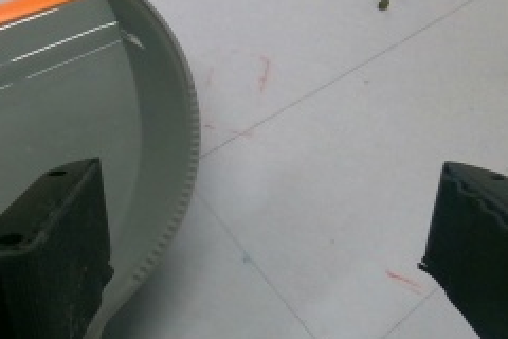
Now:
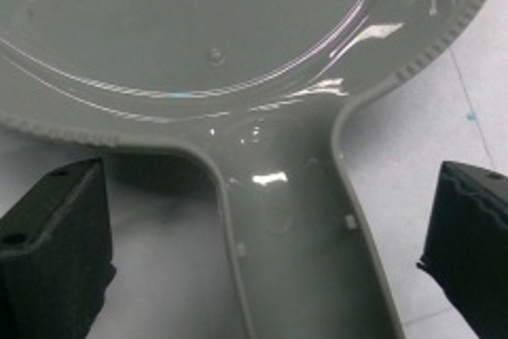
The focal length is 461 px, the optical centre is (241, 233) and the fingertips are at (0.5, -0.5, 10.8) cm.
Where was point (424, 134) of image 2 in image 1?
[212, 287]
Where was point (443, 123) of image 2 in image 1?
[225, 273]
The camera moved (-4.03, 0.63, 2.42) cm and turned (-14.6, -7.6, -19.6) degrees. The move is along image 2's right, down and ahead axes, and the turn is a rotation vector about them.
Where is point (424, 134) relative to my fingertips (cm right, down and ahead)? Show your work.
Same point in image 1: (212, 287)
Lens distortion: small
With the camera's turn undone = (212, 287) rotated by (14.6, 7.6, 19.6) degrees = (276, 169)
Parallax in x = 276 - 424 = -148 px
Pixels from centre = 276 - 241 = 35 px
Depth = (focal length * move right - pixels from centre * move ahead) / parallax = (461 * (-4.03) - 35 * 2.42) / (-148) = (-1857.83 - 84.7) / (-148) = -1942.53 / (-148) = 13.1 cm
Right of the camera = (x - centre x) * depth / focal length = (424 - 241) * 13.1 / 461 = 5.2 cm
Down from the camera = (y - centre y) * depth / focal length = (134 - 233) * 13.1 / 461 = -2.8 cm
Offset = (right, down, depth) - fingertips = (5.2, -2.8, 13.1) - (0.5, -0.5, 10.8) = (4.7, -2.3, 2.3) cm
Between the fingers? no
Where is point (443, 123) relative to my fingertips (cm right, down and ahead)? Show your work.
Same point in image 1: (225, 273)
Lens distortion: small
With the camera's turn undone = (225, 273) rotated by (14.6, 7.6, 19.6) degrees = (293, 159)
Parallax in x = 293 - 443 = -150 px
Pixels from centre = 293 - 241 = 52 px
Depth = (focal length * move right - pixels from centre * move ahead) / parallax = (461 * (-4.03) - 52 * 2.42) / (-150) = (-1857.83 - 125.84) / (-150) = -1983.67 / (-150) = 13.2 cm
Right of the camera = (x - centre x) * depth / focal length = (443 - 241) * 13.2 / 461 = 5.8 cm
Down from the camera = (y - centre y) * depth / focal length = (123 - 233) * 13.2 / 461 = -3.1 cm
Offset = (right, down, depth) - fingertips = (5.8, -3.1, 13.2) - (0.5, -0.5, 10.8) = (5.3, -2.6, 2.4) cm
Between the fingers? no
